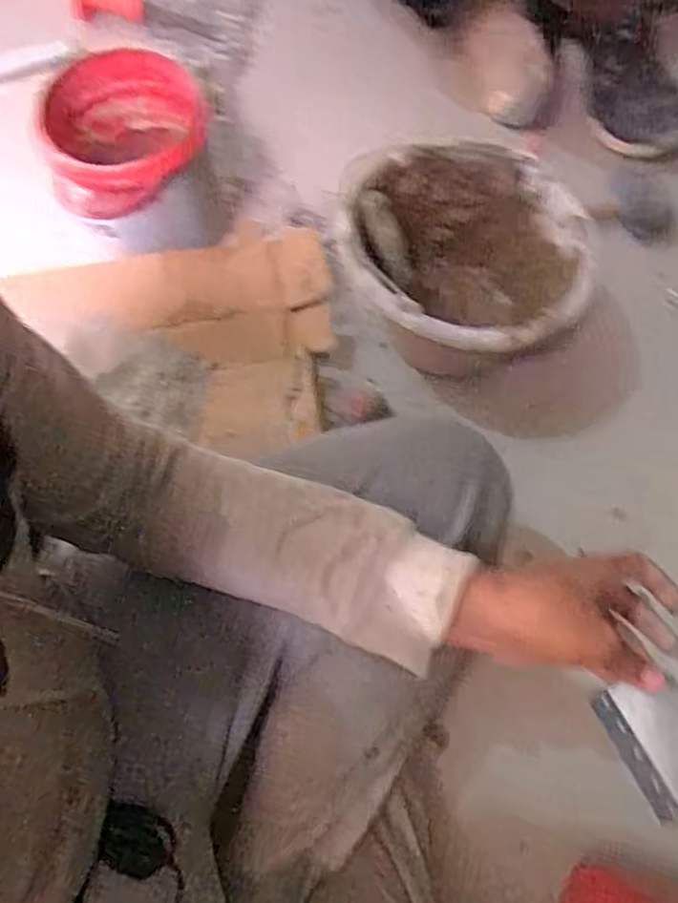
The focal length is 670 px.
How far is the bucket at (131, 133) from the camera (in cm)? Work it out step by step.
Edges: (118, 47), (118, 218)
Real size ≈ 18.5 cm
Apparent size = 218 - 47 = 171 px
Distance from the camera = focal length * real size / apparent size = 670 * 18.5 / 171 = 72.5 cm
